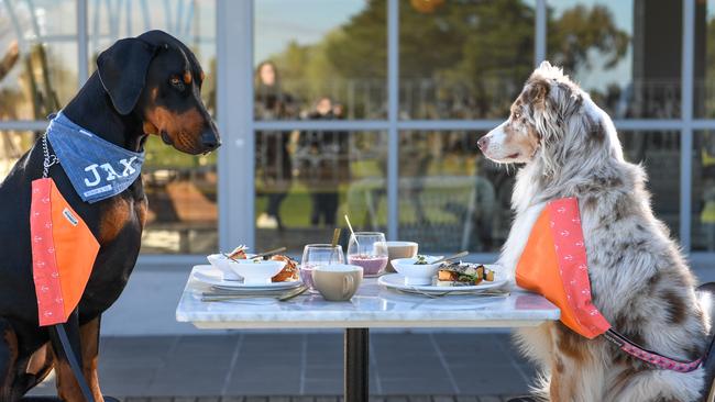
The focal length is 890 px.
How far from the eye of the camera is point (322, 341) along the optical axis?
5.49 meters

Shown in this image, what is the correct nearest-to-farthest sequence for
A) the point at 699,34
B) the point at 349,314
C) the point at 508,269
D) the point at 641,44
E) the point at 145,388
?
the point at 349,314 < the point at 508,269 < the point at 145,388 < the point at 699,34 < the point at 641,44

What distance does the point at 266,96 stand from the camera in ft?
23.2

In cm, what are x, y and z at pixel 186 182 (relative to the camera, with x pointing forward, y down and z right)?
(662, -14, -128)

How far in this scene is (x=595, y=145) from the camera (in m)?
2.68

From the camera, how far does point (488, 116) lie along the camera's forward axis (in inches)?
346

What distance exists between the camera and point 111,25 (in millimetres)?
6637

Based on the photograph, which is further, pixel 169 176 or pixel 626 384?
pixel 169 176

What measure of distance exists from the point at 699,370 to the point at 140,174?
1.79m

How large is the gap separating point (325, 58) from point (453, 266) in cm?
703

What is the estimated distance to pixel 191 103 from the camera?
2703 millimetres

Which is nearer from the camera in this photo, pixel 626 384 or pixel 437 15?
pixel 626 384

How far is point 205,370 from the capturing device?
481 centimetres

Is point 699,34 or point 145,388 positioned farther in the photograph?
point 699,34

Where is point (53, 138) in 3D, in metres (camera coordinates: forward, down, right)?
(2.64, -0.19, -0.91)

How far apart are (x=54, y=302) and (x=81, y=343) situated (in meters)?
0.30

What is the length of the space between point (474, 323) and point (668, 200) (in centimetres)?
457

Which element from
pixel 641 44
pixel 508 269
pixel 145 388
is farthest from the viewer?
pixel 641 44

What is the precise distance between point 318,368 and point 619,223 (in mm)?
2588

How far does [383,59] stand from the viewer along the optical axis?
9602 millimetres

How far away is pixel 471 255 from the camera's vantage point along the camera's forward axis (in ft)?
19.8

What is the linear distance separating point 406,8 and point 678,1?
3220 mm

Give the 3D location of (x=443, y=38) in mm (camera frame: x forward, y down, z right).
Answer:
(9867, -1807, 962)
